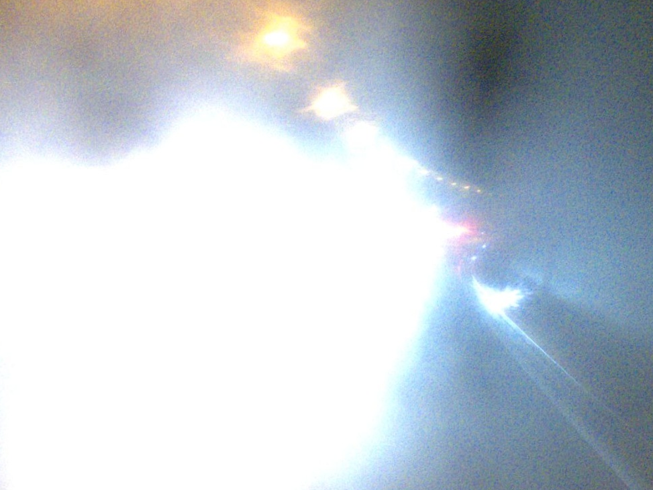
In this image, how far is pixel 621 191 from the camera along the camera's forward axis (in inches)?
622

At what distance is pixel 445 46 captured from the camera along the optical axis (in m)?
22.1

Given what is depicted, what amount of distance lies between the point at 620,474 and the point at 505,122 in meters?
27.0

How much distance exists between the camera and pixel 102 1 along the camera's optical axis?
1796cm

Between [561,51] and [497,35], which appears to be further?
[497,35]

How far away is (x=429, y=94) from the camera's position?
101 feet

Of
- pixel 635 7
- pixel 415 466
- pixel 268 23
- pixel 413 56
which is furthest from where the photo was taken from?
pixel 413 56

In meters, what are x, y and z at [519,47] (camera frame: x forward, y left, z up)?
(21.40, -3.87, 3.76)

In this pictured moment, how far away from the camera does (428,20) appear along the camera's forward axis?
63.6ft

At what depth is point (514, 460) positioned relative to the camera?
7315mm

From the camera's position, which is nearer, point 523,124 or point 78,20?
point 78,20

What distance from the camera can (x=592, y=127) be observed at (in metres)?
18.0

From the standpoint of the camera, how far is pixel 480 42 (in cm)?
2140

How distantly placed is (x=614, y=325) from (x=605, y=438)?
7085mm

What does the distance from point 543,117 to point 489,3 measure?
6.81 metres

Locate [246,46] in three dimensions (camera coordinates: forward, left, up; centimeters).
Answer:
(2285, 166, 397)

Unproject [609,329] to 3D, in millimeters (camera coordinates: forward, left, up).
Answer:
(14950, -3954, -1130)

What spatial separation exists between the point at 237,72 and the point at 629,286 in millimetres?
13941

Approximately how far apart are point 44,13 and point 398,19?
19.9 feet

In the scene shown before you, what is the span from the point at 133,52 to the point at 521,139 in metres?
12.1

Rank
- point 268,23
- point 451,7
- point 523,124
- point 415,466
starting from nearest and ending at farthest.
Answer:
point 415,466 < point 451,7 < point 268,23 < point 523,124

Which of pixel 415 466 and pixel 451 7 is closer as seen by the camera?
pixel 415 466

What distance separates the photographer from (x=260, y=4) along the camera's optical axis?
1831cm
